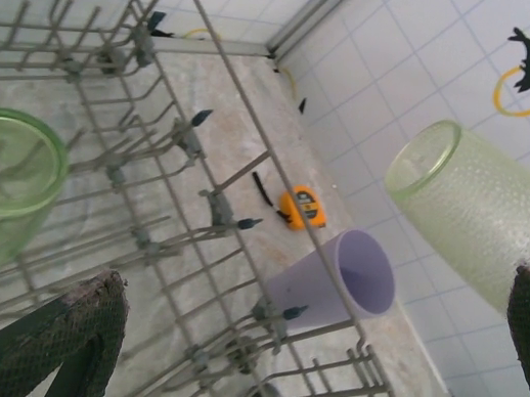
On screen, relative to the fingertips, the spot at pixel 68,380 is lower.
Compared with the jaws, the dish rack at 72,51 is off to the left.
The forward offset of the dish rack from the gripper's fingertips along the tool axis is 12.4 in.
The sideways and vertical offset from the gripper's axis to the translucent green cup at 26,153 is 6.6 in to the left and 1.3 in down.
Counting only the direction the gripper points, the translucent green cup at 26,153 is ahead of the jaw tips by 5.2 in.
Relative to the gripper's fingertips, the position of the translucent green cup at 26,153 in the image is higher.
